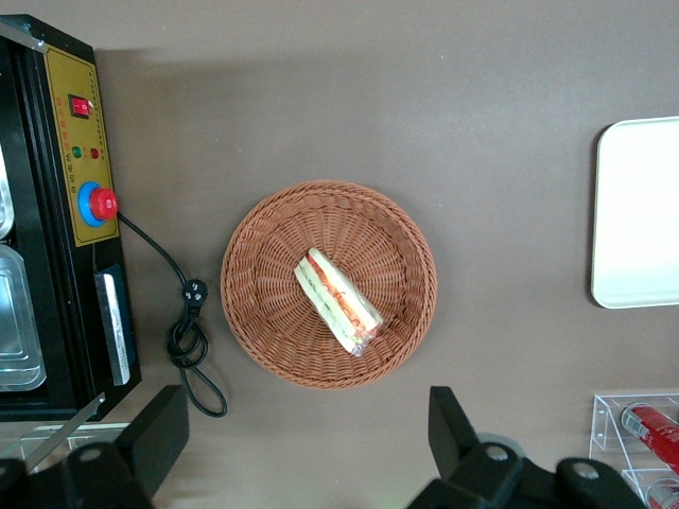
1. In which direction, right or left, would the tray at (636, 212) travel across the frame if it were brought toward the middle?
left
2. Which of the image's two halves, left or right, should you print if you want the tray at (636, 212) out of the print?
left
